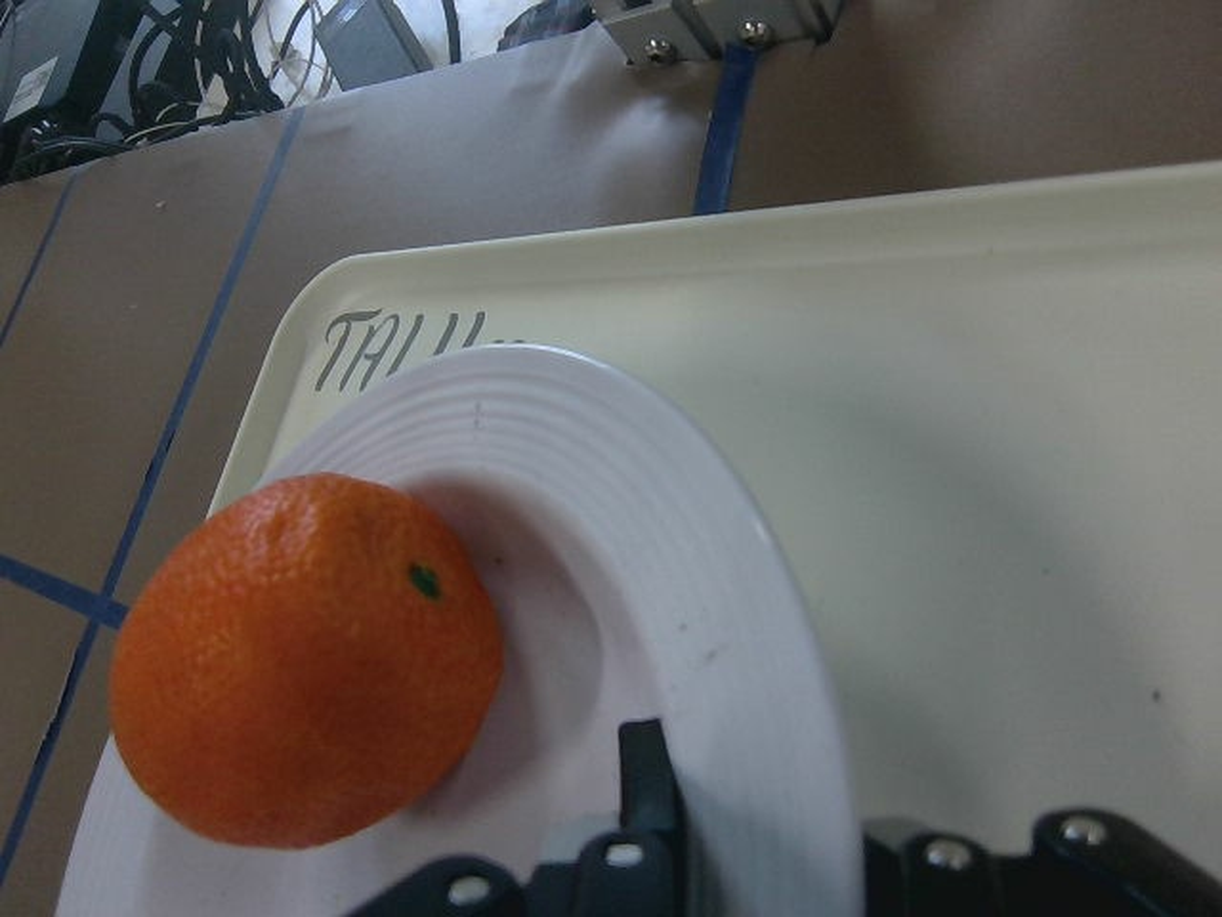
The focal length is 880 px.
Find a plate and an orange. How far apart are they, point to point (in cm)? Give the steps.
Plate: at (631, 562), depth: about 14.1 cm
Orange: at (308, 663), depth: about 15.8 cm
Difference across the image: about 6.1 cm
Depth difference = 15.8 - 14.1 = 1.7 cm
Total distance = sqrt(difference across the image^2 + depth difference^2) = sqrt(6.1^2 + 1.7^2) = 6.3 cm
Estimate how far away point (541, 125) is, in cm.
30.0
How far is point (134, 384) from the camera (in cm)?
40.9
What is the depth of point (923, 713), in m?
0.17
